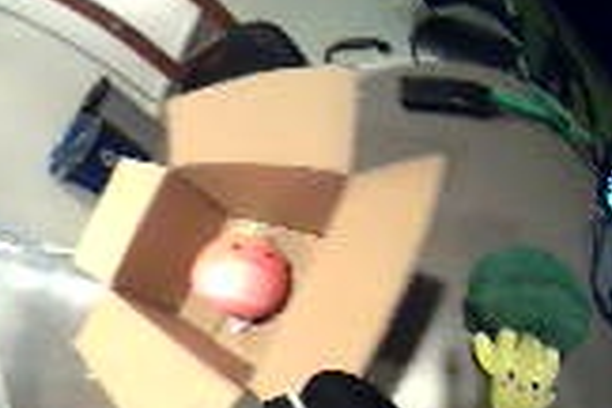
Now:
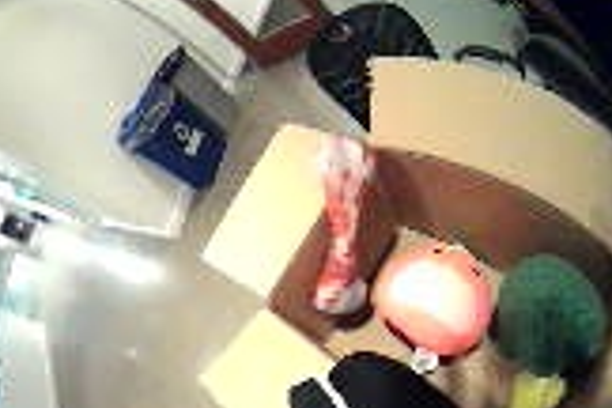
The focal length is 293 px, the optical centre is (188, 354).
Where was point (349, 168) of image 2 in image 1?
[165, 180]
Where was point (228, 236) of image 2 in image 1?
[96, 241]
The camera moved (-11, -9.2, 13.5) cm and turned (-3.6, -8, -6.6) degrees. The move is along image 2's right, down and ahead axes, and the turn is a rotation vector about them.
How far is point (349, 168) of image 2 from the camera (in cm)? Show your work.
Same point in image 1: (165, 180)
Lens distortion: too large to triangulate
Depth by eye: about 23.9 cm
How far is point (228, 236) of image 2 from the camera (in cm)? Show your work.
Same point in image 1: (96, 241)
Lens distortion: too large to triangulate
Depth by eye: about 32.3 cm
